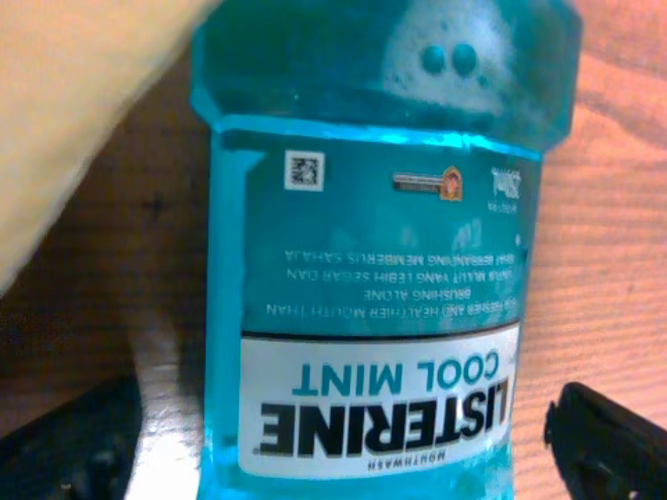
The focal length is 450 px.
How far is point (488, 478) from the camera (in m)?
0.09
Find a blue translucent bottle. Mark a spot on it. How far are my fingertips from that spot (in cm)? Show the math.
Where the fingertips would meet: at (338, 410), depth ~ 9.5 cm
Blue translucent bottle: at (384, 106), depth ~ 6.8 cm
Ahead = object depth - fingertip depth = 6.8 - 9.5 = -2.7 cm
Right of the fingertips ~ 0.7 cm
Down from the fingertips ~ -5.5 cm
Distance = sqrt(ahead**2 + right**2 + down**2) = sqrt((-2.7)**2 + 0.7**2 + (-5.5)**2) = 6.2 cm
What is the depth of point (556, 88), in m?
0.08
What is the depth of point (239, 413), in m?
0.07
